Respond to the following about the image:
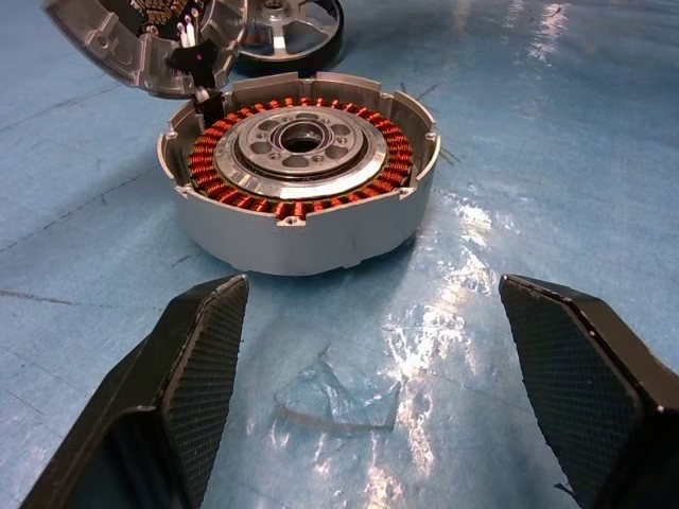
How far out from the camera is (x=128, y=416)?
0.06 meters

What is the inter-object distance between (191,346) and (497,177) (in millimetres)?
158

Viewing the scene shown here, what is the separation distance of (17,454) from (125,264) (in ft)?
0.21

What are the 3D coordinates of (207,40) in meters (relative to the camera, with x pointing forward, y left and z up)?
(0.158, 0.051, 0.083)

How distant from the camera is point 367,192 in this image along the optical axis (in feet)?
0.44

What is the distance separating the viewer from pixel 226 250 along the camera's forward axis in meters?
0.13

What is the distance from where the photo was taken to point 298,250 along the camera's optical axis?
0.404 ft

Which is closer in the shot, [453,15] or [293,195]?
[293,195]

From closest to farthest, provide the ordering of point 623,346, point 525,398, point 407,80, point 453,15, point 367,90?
point 623,346, point 525,398, point 367,90, point 407,80, point 453,15

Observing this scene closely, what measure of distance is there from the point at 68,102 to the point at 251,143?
0.510ft

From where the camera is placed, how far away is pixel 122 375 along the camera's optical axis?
6.6cm

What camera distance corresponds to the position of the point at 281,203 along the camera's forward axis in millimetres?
130

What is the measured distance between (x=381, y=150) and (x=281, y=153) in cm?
3.6

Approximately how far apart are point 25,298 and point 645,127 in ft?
0.94

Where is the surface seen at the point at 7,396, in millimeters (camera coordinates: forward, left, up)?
(113, 91, -38)

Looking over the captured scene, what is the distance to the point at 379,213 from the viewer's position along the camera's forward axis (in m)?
0.12

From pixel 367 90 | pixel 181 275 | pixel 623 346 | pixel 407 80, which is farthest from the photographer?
pixel 407 80

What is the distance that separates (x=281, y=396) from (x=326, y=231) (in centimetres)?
4.7

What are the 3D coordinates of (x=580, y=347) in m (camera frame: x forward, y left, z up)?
(0.070, -0.041, -0.015)

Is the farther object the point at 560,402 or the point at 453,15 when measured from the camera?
the point at 453,15

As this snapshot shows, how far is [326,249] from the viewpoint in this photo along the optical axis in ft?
0.41

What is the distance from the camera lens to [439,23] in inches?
12.71
